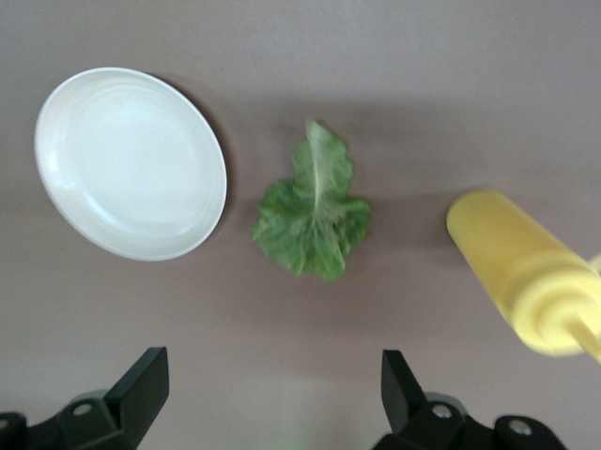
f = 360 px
30 inches — is the lettuce leaf @ (313, 207) closer than that to the camera? yes
How far is pixel (514, 189) from me, looking through this camera? 14.2 inches
Relative to the camera, is the mustard bottle @ (521, 272) nearer than pixel (545, 180)? yes
